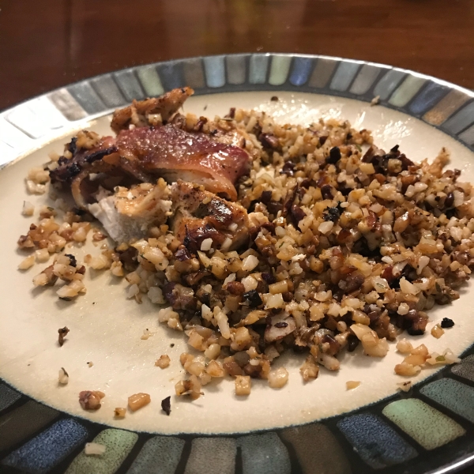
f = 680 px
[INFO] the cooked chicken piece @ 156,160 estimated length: 98 mm.
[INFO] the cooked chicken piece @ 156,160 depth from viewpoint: 328 mm.
